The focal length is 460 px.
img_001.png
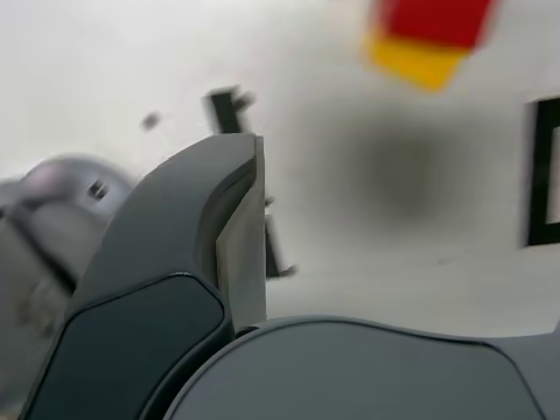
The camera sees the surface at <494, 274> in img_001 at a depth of 13.1 inches.
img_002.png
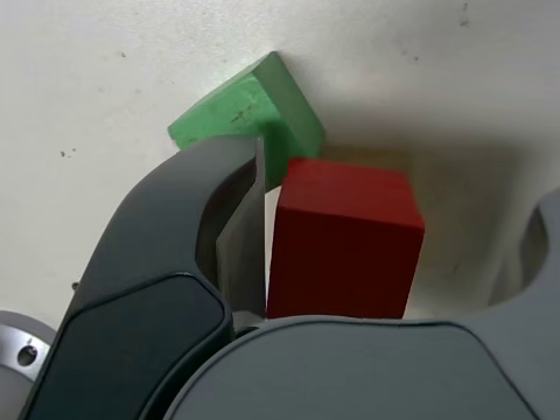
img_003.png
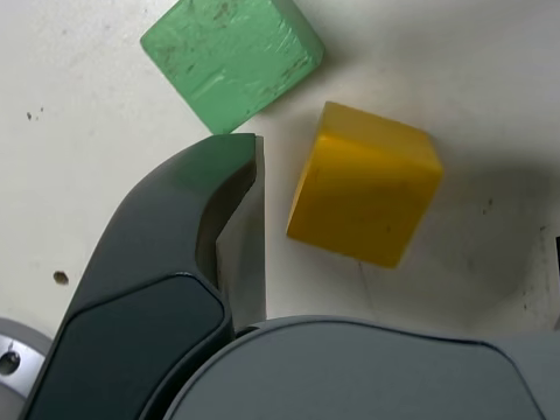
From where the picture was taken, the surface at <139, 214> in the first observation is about 3.5 inches away.
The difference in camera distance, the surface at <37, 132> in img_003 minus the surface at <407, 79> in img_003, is 1.2 inches.
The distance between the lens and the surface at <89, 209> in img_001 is 11.8 inches.
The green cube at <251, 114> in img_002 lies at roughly 6.0 inches from the camera.
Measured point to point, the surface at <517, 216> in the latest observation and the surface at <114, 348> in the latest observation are 6.7 inches apart.
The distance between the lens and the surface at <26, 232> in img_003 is 8.9 inches.
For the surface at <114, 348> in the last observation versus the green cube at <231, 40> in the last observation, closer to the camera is the surface at <114, 348> in the last observation.
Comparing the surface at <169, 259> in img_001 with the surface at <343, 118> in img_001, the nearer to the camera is the surface at <169, 259> in img_001.
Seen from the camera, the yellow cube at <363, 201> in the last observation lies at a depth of 5.7 inches.
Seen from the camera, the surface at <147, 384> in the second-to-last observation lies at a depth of 2.4 inches.
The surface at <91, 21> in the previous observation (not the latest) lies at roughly 7.3 inches from the camera.
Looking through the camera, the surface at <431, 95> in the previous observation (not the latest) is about 7.0 inches away.
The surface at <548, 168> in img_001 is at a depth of 11.4 inches.
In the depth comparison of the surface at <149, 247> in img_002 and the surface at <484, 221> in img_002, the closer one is the surface at <149, 247> in img_002.
